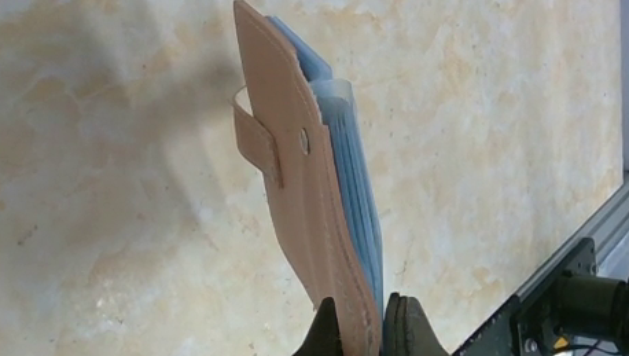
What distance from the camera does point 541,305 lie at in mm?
540

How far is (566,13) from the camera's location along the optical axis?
22.43 inches

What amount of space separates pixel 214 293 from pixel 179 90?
3.69 inches

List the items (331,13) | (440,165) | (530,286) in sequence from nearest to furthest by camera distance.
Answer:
1. (331,13)
2. (440,165)
3. (530,286)

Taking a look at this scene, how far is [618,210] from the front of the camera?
72.4 centimetres

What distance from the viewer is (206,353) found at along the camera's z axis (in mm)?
280

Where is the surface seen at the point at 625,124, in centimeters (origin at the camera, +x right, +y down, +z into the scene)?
(42.2, -7.4, 77.4)

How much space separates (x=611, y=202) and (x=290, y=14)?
1.837ft

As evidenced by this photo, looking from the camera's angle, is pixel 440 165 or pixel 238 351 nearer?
pixel 238 351

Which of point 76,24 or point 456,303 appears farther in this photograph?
point 456,303

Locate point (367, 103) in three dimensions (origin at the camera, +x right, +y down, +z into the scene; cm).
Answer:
(3.2, -4.4, 35.8)

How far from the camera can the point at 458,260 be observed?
445 mm

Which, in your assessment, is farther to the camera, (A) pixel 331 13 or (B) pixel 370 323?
(A) pixel 331 13

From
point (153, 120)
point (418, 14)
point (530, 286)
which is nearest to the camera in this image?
point (153, 120)

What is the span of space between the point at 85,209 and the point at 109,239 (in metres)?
0.015

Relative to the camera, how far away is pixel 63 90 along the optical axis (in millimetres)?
232

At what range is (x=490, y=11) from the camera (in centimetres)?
46.0

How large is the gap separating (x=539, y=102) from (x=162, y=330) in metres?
0.409

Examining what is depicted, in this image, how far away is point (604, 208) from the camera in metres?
0.690

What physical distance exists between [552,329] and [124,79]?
472 mm

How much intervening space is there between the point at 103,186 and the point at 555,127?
454mm

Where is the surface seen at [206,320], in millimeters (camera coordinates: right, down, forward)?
(-50, 67, 280)

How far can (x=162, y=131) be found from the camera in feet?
0.857
